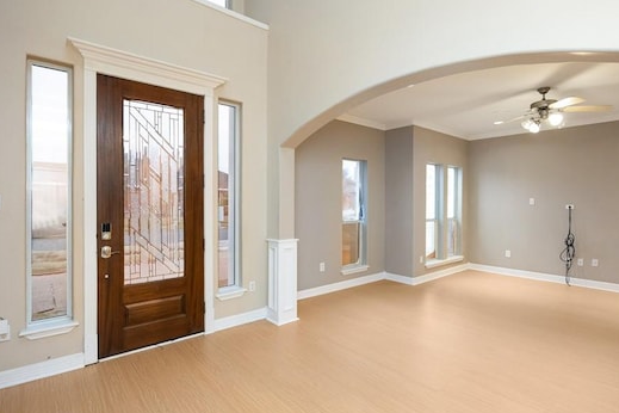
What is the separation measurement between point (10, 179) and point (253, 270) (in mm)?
2206

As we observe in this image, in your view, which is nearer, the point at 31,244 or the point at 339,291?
the point at 31,244

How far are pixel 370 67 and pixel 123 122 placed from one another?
219cm

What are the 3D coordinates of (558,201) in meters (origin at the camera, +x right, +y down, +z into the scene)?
(4.29, -0.09, 5.61)

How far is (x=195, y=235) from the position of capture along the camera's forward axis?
3446 mm

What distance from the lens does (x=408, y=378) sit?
8.58ft

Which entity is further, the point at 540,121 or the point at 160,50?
the point at 540,121

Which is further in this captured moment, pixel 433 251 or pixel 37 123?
pixel 433 251

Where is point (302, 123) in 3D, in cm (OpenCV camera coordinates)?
(-6, -85, 349)

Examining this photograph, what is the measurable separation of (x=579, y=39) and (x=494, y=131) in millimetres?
4877

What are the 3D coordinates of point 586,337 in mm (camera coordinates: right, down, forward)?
(2864, 1349, 3353)

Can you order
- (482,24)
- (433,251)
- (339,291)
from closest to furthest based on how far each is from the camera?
1. (482,24)
2. (339,291)
3. (433,251)

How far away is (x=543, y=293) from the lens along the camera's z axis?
198 inches

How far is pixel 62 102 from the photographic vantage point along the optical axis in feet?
9.45

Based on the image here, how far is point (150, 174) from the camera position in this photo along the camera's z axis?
10.5 feet

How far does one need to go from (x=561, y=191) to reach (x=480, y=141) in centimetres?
174

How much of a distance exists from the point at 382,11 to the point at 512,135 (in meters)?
4.61

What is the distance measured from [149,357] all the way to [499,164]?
6.40m

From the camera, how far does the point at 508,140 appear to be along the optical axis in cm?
621

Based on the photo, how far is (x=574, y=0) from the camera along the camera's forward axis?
72.8 inches

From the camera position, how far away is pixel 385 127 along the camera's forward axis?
5.88 metres

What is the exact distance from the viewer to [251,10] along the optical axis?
13.6 feet

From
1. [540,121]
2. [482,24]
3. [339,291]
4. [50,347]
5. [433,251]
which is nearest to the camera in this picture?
[482,24]
